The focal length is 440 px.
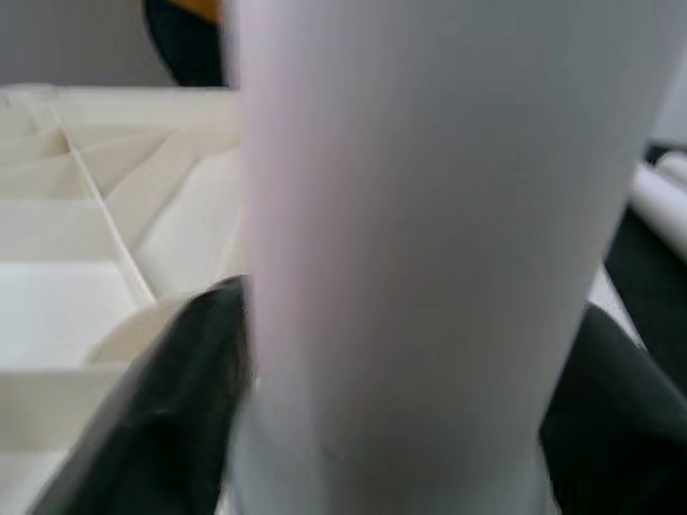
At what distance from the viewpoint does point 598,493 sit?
59mm

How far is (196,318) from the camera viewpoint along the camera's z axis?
69mm

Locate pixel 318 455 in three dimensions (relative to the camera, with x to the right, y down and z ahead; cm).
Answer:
(-0.4, 2.9, 6.1)

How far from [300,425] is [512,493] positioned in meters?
0.034

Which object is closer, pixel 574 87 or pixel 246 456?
pixel 574 87

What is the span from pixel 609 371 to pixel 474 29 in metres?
0.049

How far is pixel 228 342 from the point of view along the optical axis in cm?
6.7

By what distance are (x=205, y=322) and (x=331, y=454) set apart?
2.7cm

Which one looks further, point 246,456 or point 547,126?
point 246,456

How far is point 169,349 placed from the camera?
0.064 metres

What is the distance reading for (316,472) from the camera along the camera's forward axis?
0.062 metres

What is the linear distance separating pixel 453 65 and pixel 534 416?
0.160 feet

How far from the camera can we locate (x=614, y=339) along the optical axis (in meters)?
0.064

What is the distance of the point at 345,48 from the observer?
0.158ft

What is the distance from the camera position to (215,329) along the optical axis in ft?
0.220

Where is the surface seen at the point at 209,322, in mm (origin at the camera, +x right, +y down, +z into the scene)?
(-21, 11, 68)
